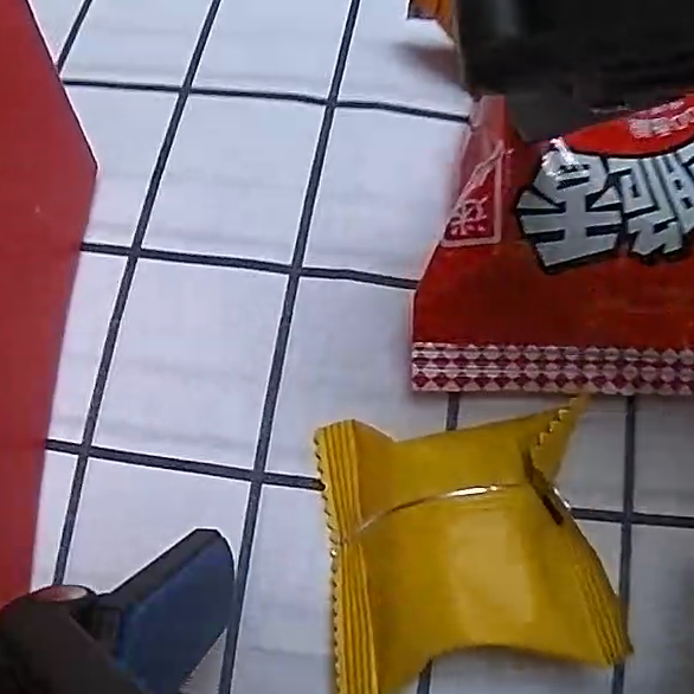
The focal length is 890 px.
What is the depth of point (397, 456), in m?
0.18
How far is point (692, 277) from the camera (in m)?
0.18
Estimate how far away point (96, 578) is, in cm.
16.5
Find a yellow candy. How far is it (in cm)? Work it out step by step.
Position in the image: (464, 561)
Opposite edges: (331, 571), (578, 526)
Apparent span = √((578 - 331)² + (571 - 526)²) = 251 px
Physical span ≈ 5.0 cm
Distance = focal length · physical span / apparent span = 890 · 5.0 / 251 = 17.7 cm
